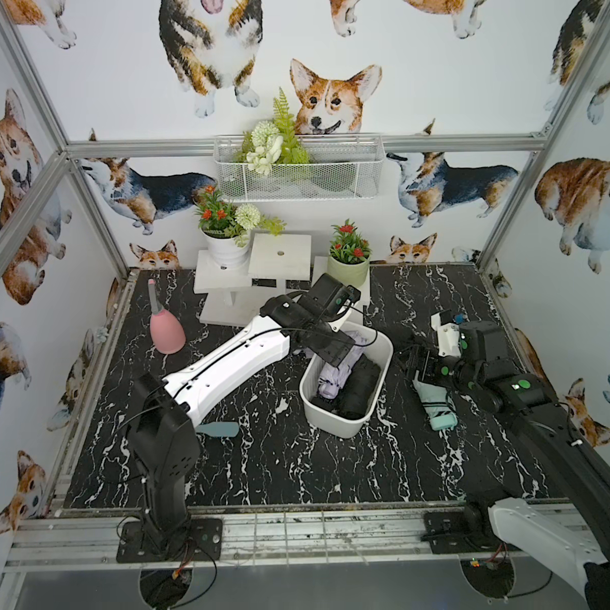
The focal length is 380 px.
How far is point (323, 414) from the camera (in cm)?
78.4
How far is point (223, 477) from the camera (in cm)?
83.4
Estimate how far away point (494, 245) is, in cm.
119.9
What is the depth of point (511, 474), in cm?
83.6
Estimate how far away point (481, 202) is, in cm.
110.7
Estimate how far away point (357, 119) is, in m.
0.923
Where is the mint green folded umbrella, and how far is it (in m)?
(435, 400), 0.901 m
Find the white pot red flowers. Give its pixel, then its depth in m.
(225, 232), 0.905 m
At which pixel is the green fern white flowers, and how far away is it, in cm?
(269, 143), 80.7 cm
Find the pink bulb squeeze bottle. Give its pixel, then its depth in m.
(168, 336), 0.998 m
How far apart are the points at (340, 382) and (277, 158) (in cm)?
51.1
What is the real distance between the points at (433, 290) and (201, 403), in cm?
91.6
